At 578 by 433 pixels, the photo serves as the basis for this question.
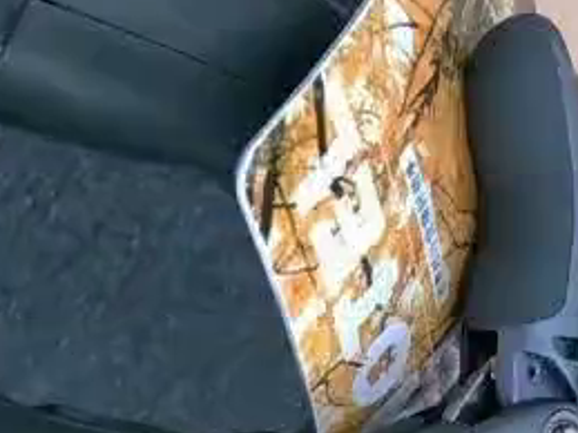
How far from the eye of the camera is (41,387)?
3.974 feet

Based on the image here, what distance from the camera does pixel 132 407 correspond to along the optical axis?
1263 mm

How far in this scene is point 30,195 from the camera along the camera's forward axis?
1.073 m

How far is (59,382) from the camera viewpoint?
3.985 ft

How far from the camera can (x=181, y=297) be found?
1189 millimetres

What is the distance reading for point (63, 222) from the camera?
109.9cm

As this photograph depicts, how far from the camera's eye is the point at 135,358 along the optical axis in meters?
1.223
